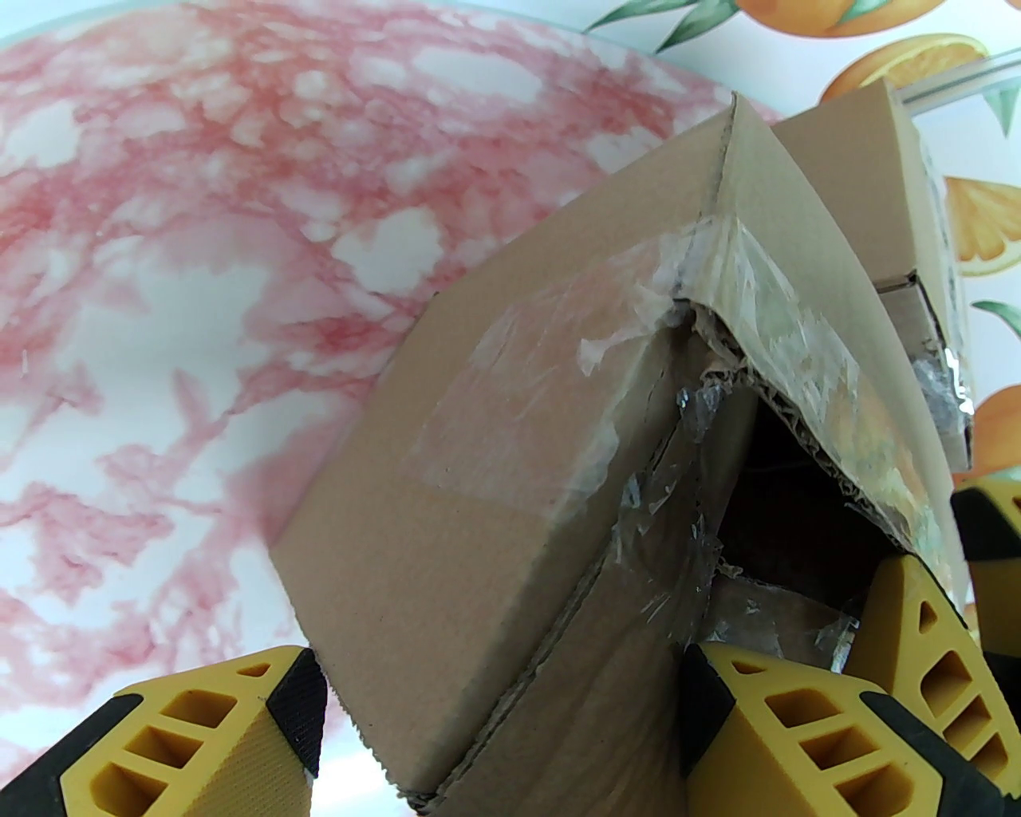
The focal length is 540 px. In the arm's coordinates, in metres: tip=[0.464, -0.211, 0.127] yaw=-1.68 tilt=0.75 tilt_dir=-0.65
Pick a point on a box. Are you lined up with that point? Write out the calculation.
Box: at (498, 566)
Where the gripper would land if it went straight down: (468, 659)
Offset right in the picture ≈ -0.008 m (measured parallel to the ground, though from here the point appears right of the landing spot)
Offset up in the picture ≈ 0.021 m
Picture right, in the arm's axes = (cos(yaw), sin(yaw)) = (cos(-1.68), sin(-1.68)) = (-0.109, -0.994)
Picture up, in the arm's axes = (-sin(yaw), cos(yaw)) = (0.994, -0.109)
Move = offset right * picture right + offset up * picture up = -0.008 * (-0.109, -0.994) + 0.021 * (0.994, -0.109) = (0.022, 0.006) m
New position = tip + move = (0.464, -0.211) + (0.022, 0.006) = (0.486, -0.205) m
Length of the move = sqrt(0.022^2 + 0.006^2) = 0.023 m
Lined up (within 0.02 m)? 0.023 >= 0.02, so no
